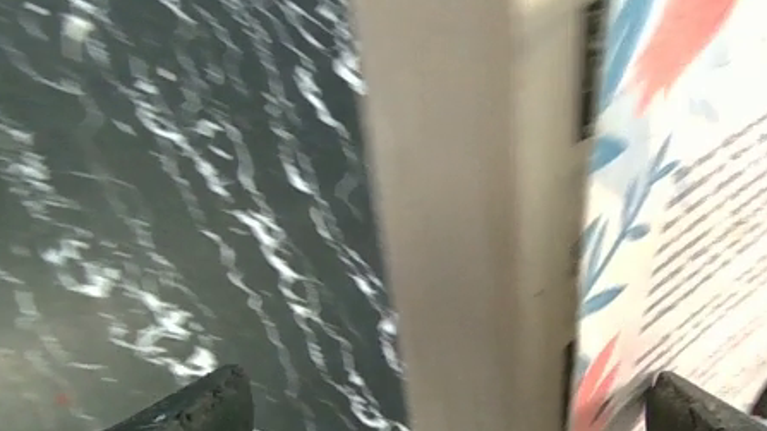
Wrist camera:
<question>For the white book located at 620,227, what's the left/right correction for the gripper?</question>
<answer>2.5cm right</answer>
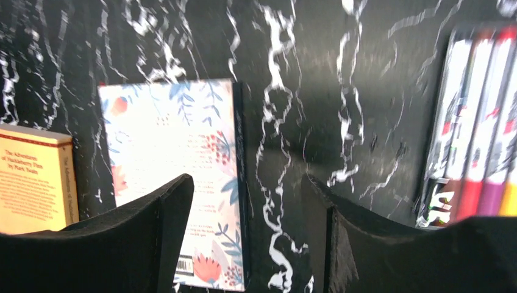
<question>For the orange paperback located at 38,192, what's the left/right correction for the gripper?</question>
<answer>24.5cm left</answer>
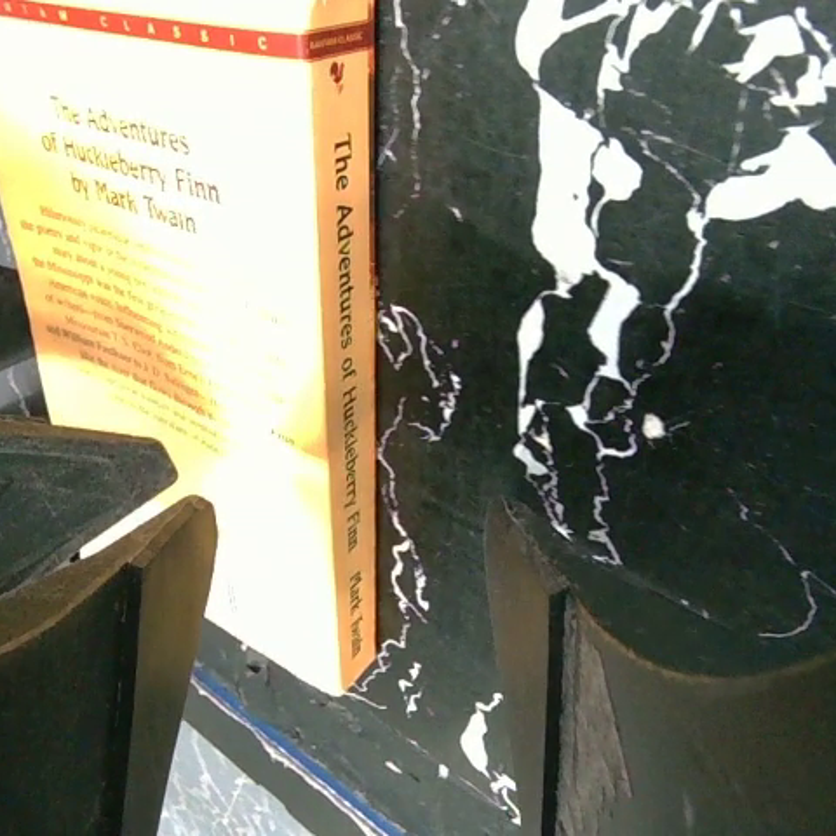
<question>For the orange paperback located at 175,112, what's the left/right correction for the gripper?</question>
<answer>3.1cm left</answer>
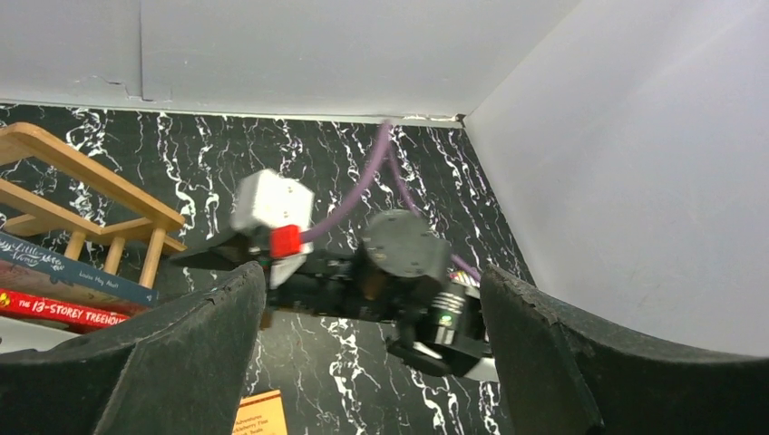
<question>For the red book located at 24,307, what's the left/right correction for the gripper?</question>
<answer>28.8cm left</answer>
